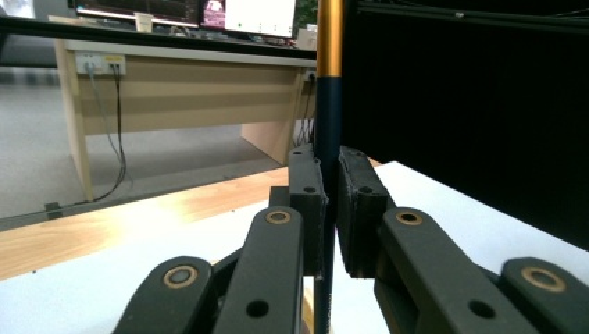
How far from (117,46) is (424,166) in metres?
1.34

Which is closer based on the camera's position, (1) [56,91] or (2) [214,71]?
(2) [214,71]

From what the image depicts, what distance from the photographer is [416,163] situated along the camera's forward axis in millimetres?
1264

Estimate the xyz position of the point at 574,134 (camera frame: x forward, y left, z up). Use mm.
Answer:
(884, -834, 94)

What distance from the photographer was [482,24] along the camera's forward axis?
101.3 cm

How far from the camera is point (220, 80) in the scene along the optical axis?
1.54 metres

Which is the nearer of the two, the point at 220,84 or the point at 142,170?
the point at 220,84

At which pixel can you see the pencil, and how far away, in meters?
(329, 105), 0.099 meters

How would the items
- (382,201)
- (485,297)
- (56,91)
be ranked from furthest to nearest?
(56,91), (382,201), (485,297)

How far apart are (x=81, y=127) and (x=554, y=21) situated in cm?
174.5

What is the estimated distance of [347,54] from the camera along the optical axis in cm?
142.1

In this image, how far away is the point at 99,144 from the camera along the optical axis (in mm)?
1950

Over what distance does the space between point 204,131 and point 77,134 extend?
1.16m

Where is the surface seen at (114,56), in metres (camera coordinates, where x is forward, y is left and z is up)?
(1.212, 0.725, 0.445)

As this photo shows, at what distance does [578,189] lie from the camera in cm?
89.6

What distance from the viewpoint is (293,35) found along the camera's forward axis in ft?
6.77

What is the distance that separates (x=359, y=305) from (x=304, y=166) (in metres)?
0.24

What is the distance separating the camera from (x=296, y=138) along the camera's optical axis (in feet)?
6.54
